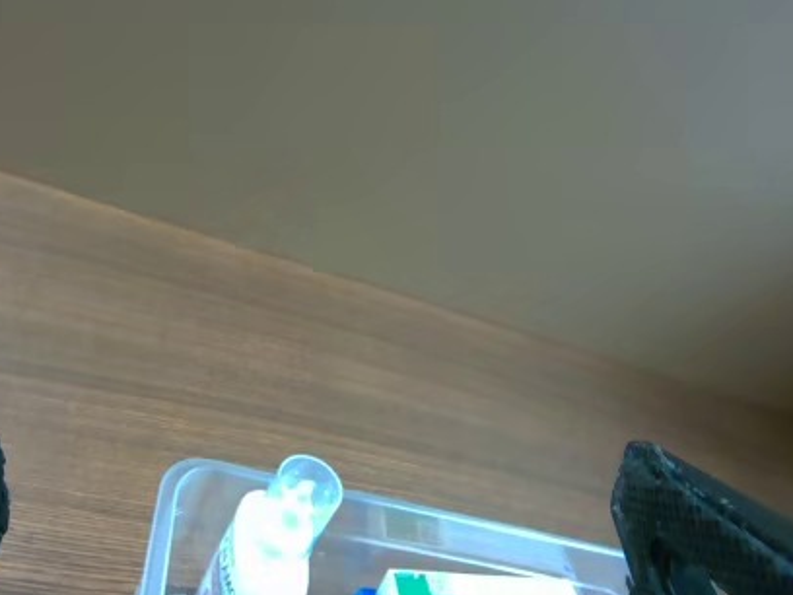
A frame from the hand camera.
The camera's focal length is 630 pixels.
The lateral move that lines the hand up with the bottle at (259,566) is 0.9 inches left.
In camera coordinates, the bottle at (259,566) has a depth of 10.6 inches.
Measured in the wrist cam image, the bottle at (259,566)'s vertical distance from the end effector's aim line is 6.6 inches down.
